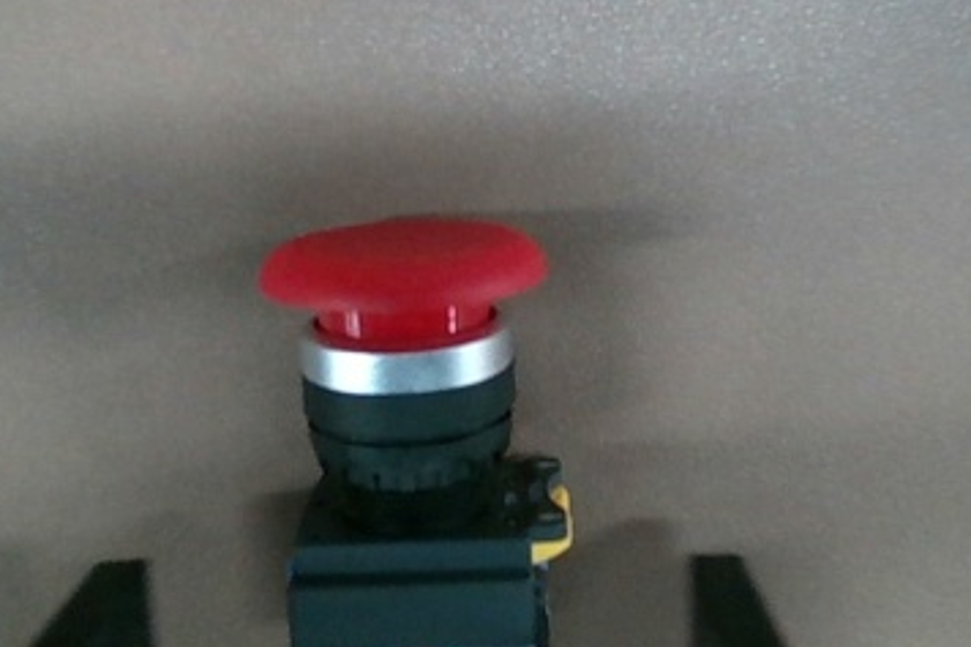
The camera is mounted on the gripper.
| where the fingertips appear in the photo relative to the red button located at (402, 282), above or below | below |
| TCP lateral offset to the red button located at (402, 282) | left by 1 mm |
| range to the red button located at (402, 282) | 142 mm |
